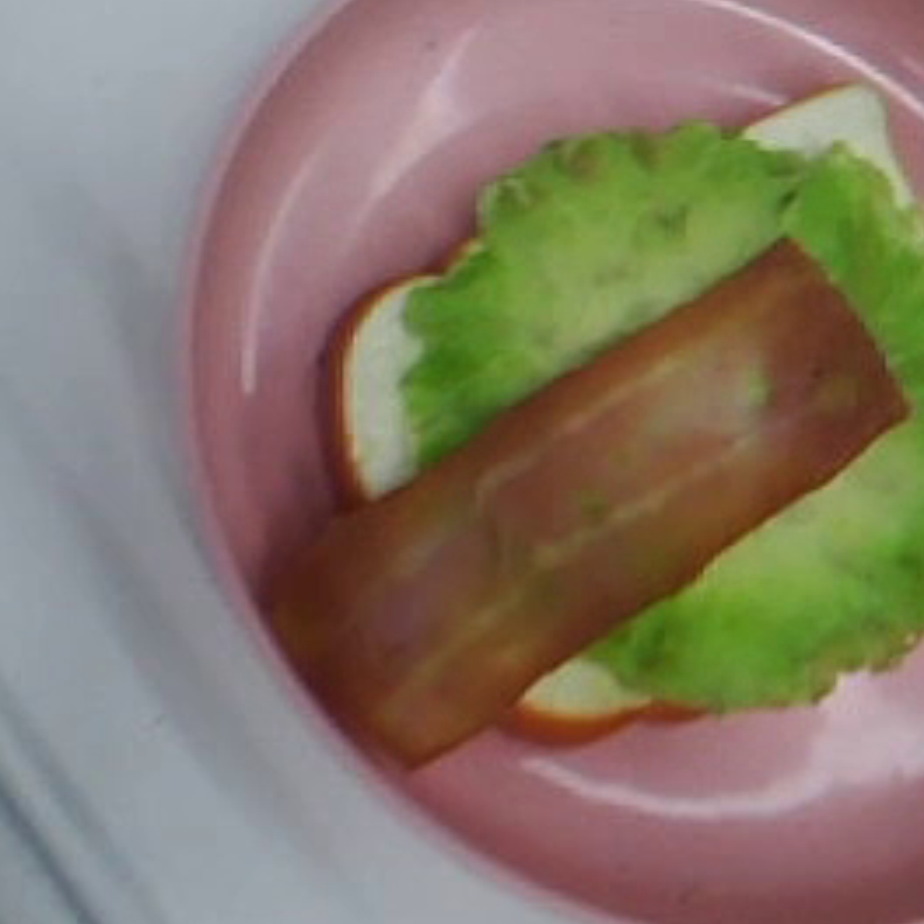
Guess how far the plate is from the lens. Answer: about 33.6cm
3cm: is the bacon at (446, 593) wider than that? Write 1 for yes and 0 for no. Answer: 1
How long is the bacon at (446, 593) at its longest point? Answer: about 12.2cm
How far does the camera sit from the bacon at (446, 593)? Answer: about 30.1cm
